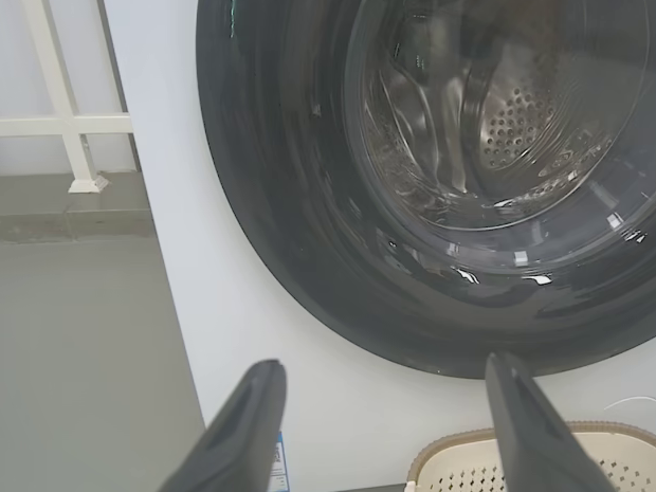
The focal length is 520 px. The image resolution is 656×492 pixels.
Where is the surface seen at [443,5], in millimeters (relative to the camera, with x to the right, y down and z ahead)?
(85, -174, 393)

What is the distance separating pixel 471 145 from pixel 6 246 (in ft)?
3.901

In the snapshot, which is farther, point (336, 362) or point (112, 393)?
point (112, 393)

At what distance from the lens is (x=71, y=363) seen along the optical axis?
86.4 cm

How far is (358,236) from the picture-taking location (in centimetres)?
42.5

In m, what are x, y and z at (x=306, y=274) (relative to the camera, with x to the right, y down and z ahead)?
(-0.016, 0.024, 0.421)

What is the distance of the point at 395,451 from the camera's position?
555mm

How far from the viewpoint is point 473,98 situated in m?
0.440

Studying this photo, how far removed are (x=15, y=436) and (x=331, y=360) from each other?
50.1 centimetres

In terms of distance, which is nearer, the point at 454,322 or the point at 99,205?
the point at 454,322

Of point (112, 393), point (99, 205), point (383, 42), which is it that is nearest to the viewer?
point (383, 42)

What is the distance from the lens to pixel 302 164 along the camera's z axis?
39.7 centimetres

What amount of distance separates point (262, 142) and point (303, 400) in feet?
0.862

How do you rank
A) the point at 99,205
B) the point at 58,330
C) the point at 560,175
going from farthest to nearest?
the point at 99,205 → the point at 58,330 → the point at 560,175

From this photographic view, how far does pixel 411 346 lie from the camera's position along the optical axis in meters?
0.450

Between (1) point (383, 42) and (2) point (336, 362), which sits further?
(2) point (336, 362)

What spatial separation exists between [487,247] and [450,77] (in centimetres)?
15.5

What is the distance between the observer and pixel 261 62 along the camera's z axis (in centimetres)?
36.2

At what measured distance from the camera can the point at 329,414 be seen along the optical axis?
52.6 centimetres

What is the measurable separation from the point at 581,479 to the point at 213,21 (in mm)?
343

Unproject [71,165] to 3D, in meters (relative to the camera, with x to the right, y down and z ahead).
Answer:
(-0.596, -0.182, 1.344)

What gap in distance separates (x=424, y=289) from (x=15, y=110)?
119.7 centimetres

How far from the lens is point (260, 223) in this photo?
15.86 inches
